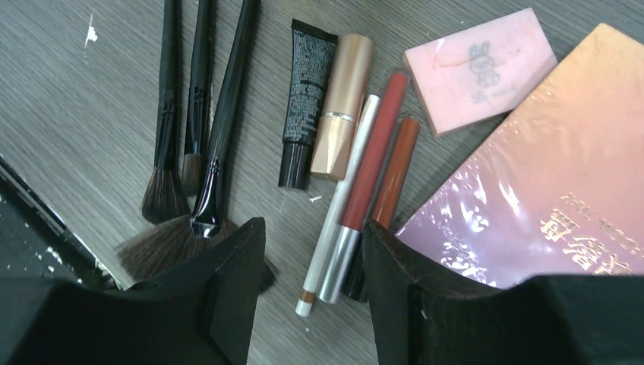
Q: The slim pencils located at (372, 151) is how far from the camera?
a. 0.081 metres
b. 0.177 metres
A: b
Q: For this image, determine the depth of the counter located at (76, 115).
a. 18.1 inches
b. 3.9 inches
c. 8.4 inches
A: c
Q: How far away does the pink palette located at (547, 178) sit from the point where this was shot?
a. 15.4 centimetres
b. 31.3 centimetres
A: a
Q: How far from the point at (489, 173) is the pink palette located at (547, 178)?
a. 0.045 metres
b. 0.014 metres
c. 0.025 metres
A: c
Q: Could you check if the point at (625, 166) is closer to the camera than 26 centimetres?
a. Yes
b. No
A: a
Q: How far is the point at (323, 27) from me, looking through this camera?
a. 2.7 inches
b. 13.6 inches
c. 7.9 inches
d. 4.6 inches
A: c
